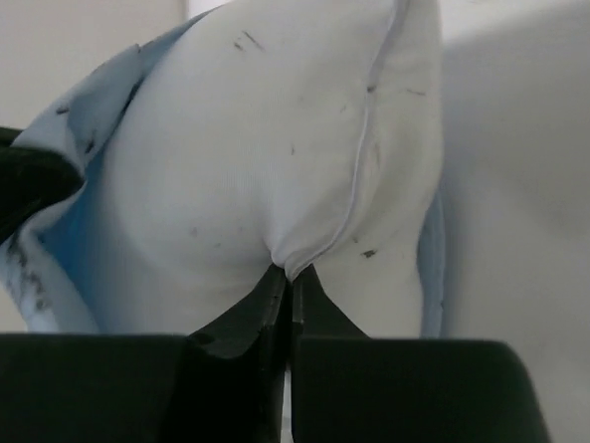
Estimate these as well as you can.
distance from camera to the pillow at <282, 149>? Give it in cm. 13.0 centimeters from the camera.
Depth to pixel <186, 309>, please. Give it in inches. Approximately 6.0 inches.
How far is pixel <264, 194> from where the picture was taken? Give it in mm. The camera is 133 millimeters from pixel <264, 194>.
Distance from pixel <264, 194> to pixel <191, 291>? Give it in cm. About 4.9 centimeters, straight-line.
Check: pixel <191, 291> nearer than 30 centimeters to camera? yes
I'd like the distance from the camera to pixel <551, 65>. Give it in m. 0.148 meters or so.
